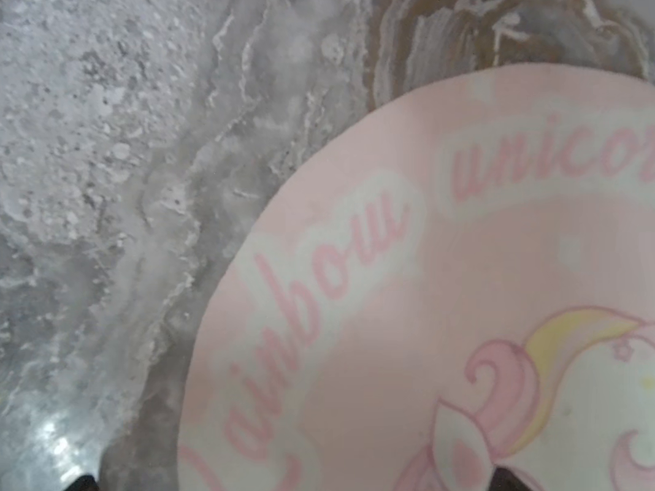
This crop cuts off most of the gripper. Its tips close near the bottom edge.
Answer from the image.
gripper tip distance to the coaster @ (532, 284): 74 millimeters
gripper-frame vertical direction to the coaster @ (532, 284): up
